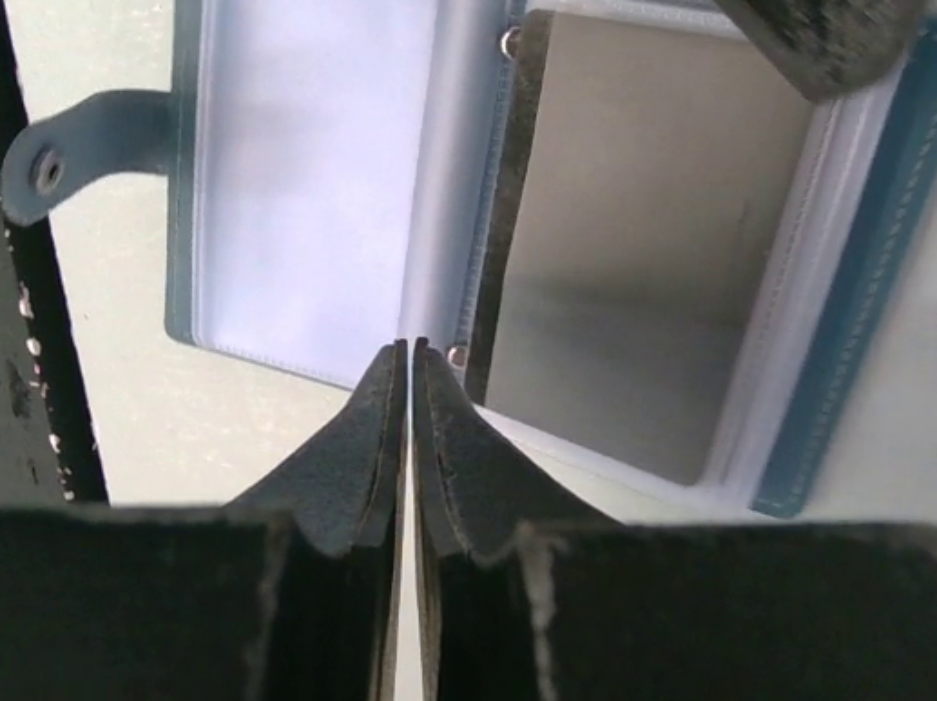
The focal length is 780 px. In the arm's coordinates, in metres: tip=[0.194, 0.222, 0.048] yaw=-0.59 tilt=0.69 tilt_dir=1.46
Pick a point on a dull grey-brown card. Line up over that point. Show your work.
Dull grey-brown card: at (638, 274)
Where the gripper would land: (453, 315)
Gap right in the image ≈ 0.040 m
Gap up in the image ≈ 0.015 m
Image right, in the arm's axes = (cos(yaw), sin(yaw)) = (cos(-0.59), sin(-0.59)) = (0.831, -0.556)
Image up, in the arm's axes = (-sin(yaw), cos(yaw)) = (0.556, 0.831)
Move = gap right × image right + gap up × image up = 0.040 × (0.831, -0.556) + 0.015 × (0.556, 0.831) = (0.042, -0.010) m
Target = tip + move = (0.194, 0.222) + (0.042, -0.010) = (0.236, 0.212) m
Length of the move = √(0.042² + (-0.010)²) = 0.043 m
Lined up before the move (within 0.02 m)? 0.043 ≥ 0.02, so no
